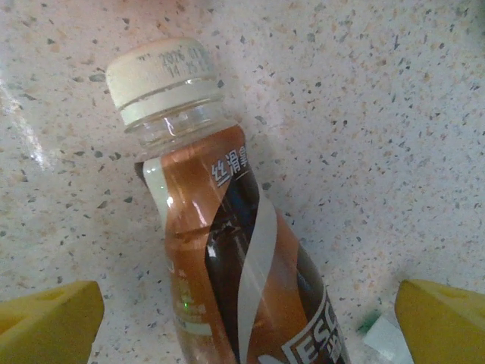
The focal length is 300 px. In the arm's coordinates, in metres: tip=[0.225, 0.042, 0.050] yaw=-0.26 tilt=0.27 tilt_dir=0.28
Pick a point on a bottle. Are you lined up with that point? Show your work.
Bottle: pixel (251, 302)
Spot straight below the gripper: (248, 295)
Gap right in the picture ≈ -0.001 m
Gap up in the picture ≈ 0.004 m
Picture right, in the arm's axes = (cos(yaw), sin(yaw)) = (cos(-0.26), sin(-0.26)) = (0.966, -0.257)
Picture up, in the arm's axes = (-sin(yaw), cos(yaw)) = (0.257, 0.966)
Move = gap right × picture right + gap up × picture up = -0.001 × (0.966, -0.257) + 0.004 × (0.257, 0.966) = (0.000, 0.004) m
New position = tip + move = (0.225, 0.042) + (0.000, 0.004) = (0.225, 0.046) m
Length of the move = √(0.000² + 0.004²) = 0.004 m
Lined up (within 0.02 m)? 0.004 < 0.02, so yes
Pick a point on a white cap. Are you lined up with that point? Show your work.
White cap: pixel (164, 75)
Spot straight below the gripper: (248, 295)
Gap right in the picture ≈ -0.019 m
Gap up in the picture ≈ 0.065 m
Picture right, in the arm's axes = (cos(yaw), sin(yaw)) = (cos(-0.26), sin(-0.26)) = (0.966, -0.257)
Picture up, in the arm's axes = (-sin(yaw), cos(yaw)) = (0.257, 0.966)
Move = gap right × picture right + gap up × picture up = -0.019 × (0.966, -0.257) + 0.065 × (0.257, 0.966) = (-0.002, 0.068) m
New position = tip + move = (0.225, 0.042) + (-0.002, 0.068) = (0.223, 0.110) m
Length of the move = √((-0.002)² + 0.068²) = 0.068 m
Lined up (within 0.02 m)? 0.068 ≥ 0.02, so no
